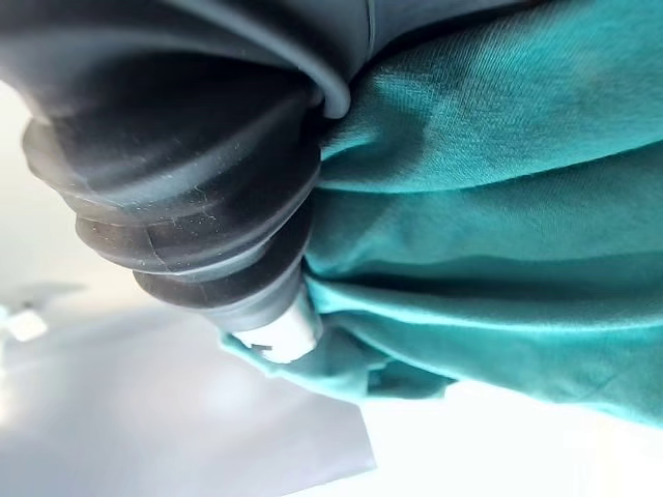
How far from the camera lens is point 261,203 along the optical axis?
0.06 m

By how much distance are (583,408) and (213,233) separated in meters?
0.13

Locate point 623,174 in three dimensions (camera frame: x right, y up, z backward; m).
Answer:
(0.068, 0.020, -0.070)

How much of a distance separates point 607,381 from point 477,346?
0.04 metres

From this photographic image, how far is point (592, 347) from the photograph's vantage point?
9.9 centimetres

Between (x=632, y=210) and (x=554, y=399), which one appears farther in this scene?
(x=554, y=399)

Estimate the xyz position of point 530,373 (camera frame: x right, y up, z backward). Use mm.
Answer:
(71, -39, -107)

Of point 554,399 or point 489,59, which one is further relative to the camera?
point 554,399

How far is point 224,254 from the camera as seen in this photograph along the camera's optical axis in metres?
0.07

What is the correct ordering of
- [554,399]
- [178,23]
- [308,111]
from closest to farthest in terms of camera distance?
[178,23] → [308,111] → [554,399]

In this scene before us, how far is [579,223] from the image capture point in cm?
7.6

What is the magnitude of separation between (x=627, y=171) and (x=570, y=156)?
0.057 ft

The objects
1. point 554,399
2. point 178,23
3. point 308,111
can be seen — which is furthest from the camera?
point 554,399

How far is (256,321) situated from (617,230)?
0.10 metres

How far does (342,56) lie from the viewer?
0.07 meters

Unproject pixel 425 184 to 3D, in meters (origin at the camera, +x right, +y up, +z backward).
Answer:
(0.023, 0.017, -0.071)

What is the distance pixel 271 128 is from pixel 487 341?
3.93 inches

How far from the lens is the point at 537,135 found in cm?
6.3

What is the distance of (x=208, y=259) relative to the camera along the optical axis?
2.54 inches

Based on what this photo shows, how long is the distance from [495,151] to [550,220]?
2.6 cm

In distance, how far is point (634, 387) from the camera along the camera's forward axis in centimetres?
9.3

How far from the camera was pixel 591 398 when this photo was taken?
10.1 cm
